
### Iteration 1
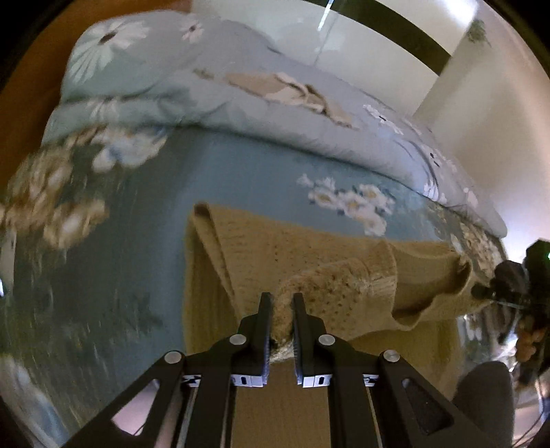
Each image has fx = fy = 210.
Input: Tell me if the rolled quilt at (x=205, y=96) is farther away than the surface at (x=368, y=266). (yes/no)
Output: yes
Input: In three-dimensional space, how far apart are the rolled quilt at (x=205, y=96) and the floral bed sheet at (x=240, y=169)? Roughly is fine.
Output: 177 millimetres
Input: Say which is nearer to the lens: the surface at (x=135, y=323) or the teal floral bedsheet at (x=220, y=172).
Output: the surface at (x=135, y=323)

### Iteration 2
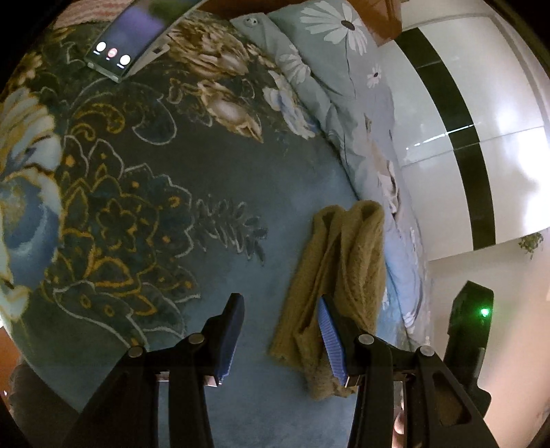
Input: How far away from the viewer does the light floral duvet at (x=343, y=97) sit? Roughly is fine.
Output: 411 millimetres
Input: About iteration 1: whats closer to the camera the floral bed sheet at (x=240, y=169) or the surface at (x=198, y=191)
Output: the surface at (x=198, y=191)
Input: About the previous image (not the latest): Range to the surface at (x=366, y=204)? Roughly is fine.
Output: 395 millimetres
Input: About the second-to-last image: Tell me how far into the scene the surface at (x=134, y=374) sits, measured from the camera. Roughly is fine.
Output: 145 millimetres
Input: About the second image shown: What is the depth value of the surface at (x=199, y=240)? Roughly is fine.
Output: 187 millimetres
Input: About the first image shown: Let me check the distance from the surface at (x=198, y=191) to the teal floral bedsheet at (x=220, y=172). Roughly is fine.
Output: 57 millimetres
